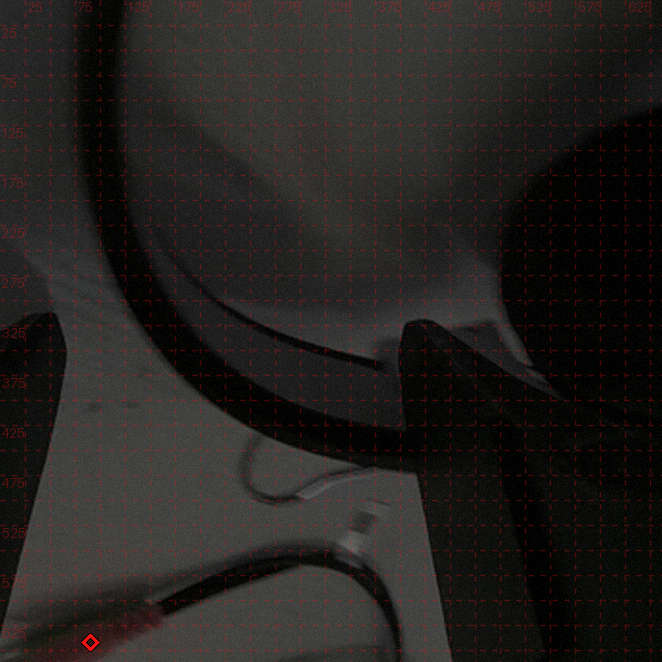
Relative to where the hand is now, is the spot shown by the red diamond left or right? left
